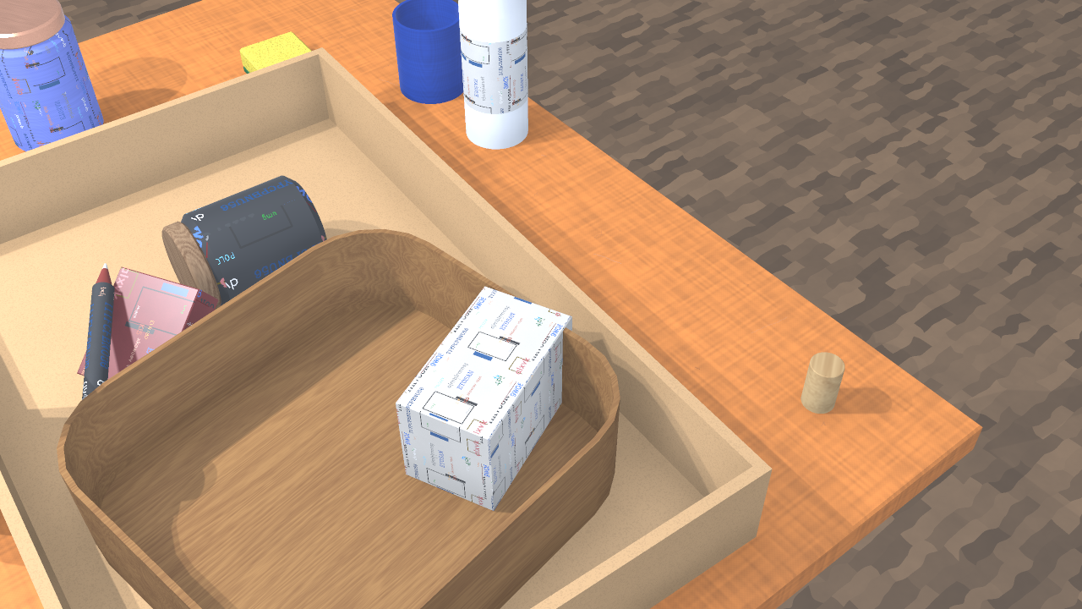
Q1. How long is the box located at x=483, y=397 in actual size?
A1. I'd guess 14 centimetres.

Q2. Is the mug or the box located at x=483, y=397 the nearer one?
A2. The box is in front.

